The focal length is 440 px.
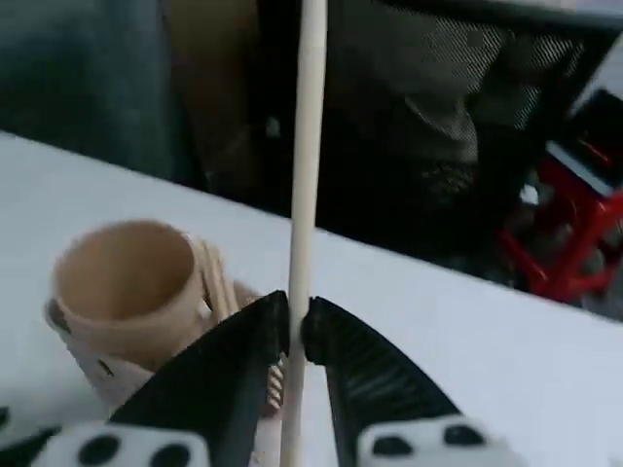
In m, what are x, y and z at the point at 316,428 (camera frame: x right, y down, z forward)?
(-0.004, 0.165, 0.372)

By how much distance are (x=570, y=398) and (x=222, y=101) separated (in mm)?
1091

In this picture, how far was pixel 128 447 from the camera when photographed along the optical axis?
73 mm

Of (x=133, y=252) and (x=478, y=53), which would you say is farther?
(x=478, y=53)

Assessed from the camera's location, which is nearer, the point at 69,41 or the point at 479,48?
the point at 479,48

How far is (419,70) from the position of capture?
65.6 centimetres

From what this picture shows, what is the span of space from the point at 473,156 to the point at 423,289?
0.346m

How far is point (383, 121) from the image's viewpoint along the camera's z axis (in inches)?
28.89

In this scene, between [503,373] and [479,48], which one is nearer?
[503,373]

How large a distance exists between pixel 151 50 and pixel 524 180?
855 millimetres

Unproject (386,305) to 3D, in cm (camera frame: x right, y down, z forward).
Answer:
(7.0, 7.8, 47.1)

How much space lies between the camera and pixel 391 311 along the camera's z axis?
46.5 cm

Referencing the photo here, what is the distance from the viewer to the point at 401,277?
1.641ft

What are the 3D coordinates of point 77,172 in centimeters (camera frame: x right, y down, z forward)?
(-31.6, -7.9, 57.1)

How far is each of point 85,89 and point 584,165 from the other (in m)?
1.198

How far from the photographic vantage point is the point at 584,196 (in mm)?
1132

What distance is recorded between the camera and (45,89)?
2.736ft

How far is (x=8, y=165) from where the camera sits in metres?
0.562

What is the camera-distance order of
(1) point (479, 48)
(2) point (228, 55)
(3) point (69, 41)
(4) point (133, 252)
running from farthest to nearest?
1. (2) point (228, 55)
2. (3) point (69, 41)
3. (1) point (479, 48)
4. (4) point (133, 252)

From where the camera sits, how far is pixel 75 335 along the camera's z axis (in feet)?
0.755

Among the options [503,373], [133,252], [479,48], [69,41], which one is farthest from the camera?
[69,41]

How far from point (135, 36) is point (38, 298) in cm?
75.1

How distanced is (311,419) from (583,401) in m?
0.256
